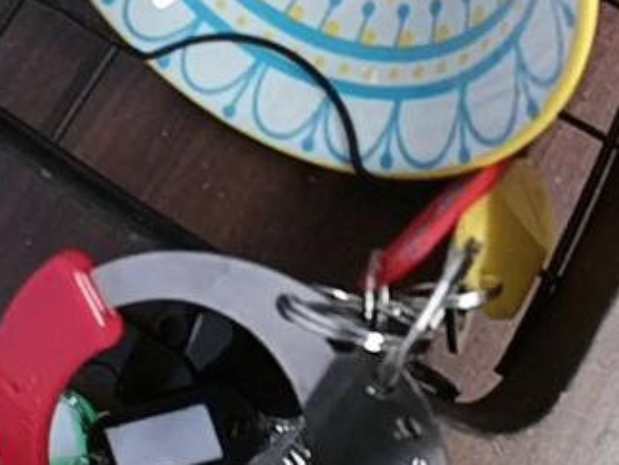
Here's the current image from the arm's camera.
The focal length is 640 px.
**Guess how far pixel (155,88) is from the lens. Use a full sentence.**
Measured from the camera, pixel (155,88) is 17.8 centimetres away.

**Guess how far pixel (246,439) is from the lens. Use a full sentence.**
Measured from the camera, pixel (246,439) is 12.8 centimetres away.

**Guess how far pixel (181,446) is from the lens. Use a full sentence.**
Measured from the camera, pixel (181,446) is 13.2 centimetres away.

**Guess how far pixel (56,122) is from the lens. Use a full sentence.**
Measured from the camera, pixel (56,122) is 18.0 centimetres away.

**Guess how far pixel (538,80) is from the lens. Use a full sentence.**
Measured from the camera, pixel (538,80) is 10.1 centimetres away.

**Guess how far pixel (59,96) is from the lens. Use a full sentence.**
Measured from the camera, pixel (59,96) is 18.1 centimetres away.

